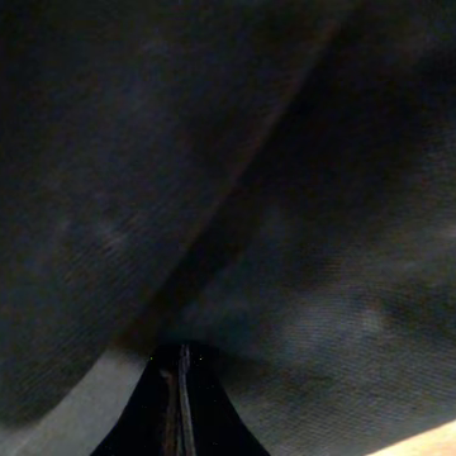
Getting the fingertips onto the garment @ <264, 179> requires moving 1.7 cm right, 4.7 cm up and 0.1 cm forward.
